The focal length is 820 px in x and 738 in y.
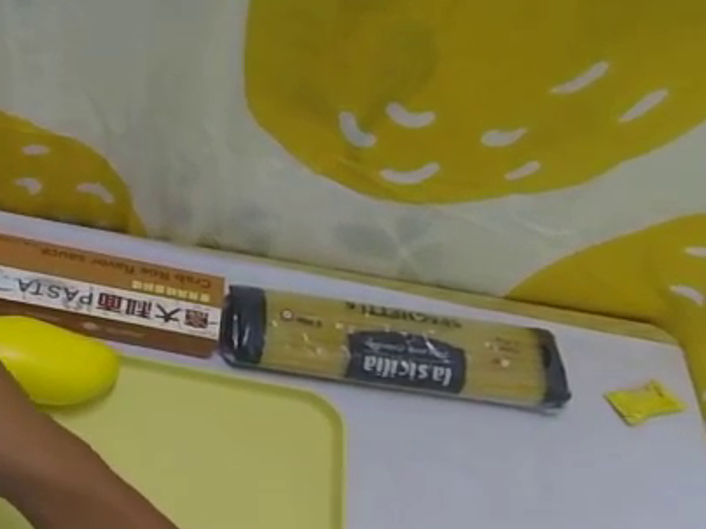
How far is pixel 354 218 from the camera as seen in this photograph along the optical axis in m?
0.702

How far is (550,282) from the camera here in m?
0.785

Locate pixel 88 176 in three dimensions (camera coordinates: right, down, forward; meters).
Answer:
(-0.204, -0.082, 0.642)

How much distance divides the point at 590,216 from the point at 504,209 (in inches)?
2.55

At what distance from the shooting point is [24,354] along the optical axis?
0.536 meters

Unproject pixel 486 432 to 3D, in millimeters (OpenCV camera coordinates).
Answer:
(98, 143, 679)

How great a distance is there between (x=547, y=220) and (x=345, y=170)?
0.547 feet

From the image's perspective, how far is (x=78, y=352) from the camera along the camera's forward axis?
1.819 ft

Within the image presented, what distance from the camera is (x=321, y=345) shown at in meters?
0.649

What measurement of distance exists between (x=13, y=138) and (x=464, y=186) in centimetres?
33.9

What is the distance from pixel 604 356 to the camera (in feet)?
2.575

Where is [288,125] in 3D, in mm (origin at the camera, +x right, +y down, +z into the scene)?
(-47, -109, 616)

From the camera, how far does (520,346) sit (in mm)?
722

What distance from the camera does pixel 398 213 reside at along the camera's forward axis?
2.291ft

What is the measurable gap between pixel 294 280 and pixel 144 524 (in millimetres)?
378

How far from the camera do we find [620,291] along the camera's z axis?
80.2cm
